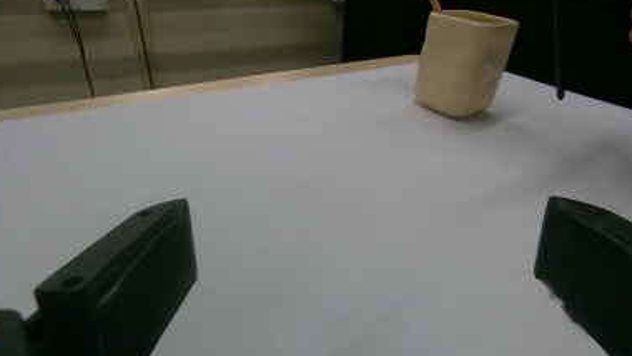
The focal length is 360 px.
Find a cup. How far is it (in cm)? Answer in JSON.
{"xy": [463, 64], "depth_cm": 40.2}
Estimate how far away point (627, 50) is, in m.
0.87
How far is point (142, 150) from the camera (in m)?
0.32
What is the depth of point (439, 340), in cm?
19.0
